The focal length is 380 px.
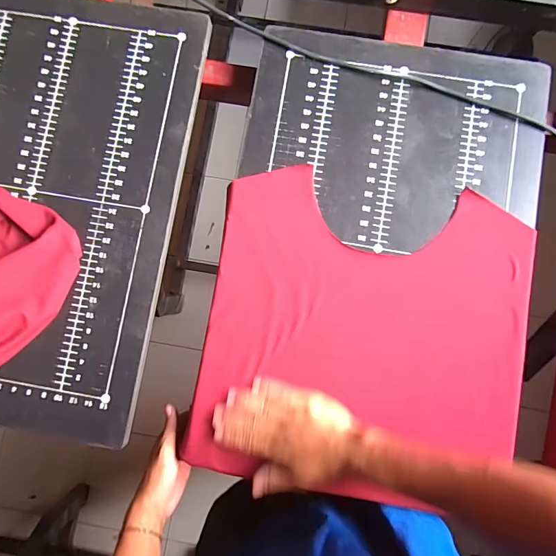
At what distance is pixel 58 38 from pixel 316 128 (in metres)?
0.395

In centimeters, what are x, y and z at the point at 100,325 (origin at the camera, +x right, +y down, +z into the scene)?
(-23.4, 6.1, 51.7)

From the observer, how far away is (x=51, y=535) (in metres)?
1.263

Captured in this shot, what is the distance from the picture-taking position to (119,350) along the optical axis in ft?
1.680

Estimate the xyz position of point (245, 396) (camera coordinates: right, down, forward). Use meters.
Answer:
(-0.040, 0.146, 0.495)

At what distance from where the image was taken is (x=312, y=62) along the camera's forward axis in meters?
0.516

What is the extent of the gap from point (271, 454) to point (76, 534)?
1343 millimetres

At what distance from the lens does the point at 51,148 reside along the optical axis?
1.728ft

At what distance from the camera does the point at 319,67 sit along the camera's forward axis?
51.5 centimetres

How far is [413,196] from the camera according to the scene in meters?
0.507

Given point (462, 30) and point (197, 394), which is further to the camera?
point (462, 30)

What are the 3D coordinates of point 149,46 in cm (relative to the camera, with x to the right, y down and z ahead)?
(-18.3, -33.1, 52.6)

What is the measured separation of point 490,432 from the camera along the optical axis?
49.0cm

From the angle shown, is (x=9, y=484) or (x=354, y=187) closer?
(x=354, y=187)

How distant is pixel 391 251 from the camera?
50.5 centimetres

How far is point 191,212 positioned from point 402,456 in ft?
3.641

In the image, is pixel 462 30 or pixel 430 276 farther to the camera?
pixel 462 30

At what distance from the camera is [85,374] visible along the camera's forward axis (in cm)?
51.8

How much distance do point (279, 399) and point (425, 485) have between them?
18.0cm

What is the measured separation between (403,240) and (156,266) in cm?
32.9

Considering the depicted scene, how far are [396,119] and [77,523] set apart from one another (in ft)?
5.381
